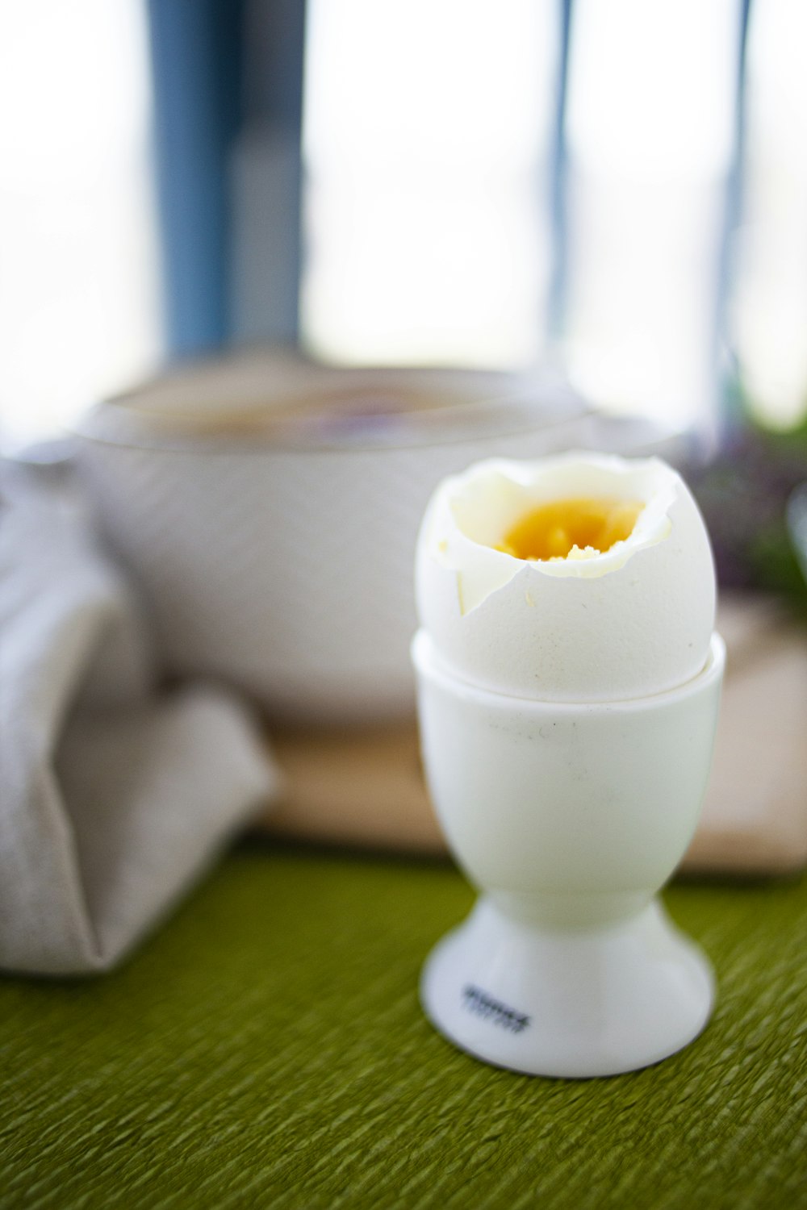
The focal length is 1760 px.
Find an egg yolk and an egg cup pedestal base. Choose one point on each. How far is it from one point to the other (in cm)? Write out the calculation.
Egg yolk: at (571, 529), depth ≈ 27.4 cm
Egg cup pedestal base: at (567, 991), depth ≈ 27.6 cm
Gap across the image ≈ 7.2 cm
Depth gap = 27.6 − 27.4 = 0.2 cm
Distance = √(gap across the image² + depth gap²) = √(7.2² + 0.2²) = 7.2 cm
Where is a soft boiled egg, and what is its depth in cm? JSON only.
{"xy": [567, 578], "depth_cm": 24.7}
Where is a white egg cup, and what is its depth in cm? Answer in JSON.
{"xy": [569, 870], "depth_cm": 26.5}
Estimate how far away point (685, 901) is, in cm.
31.5
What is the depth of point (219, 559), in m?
0.35
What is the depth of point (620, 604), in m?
0.25
